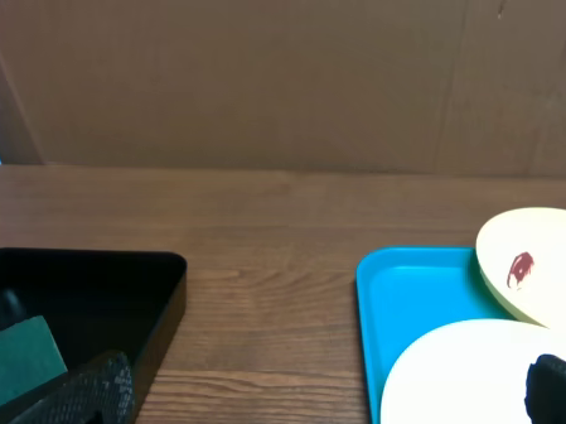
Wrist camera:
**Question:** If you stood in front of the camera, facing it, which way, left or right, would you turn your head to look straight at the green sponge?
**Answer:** Right

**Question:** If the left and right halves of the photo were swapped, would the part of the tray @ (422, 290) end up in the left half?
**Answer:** Yes

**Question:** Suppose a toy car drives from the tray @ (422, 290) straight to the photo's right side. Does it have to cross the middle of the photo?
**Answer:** No

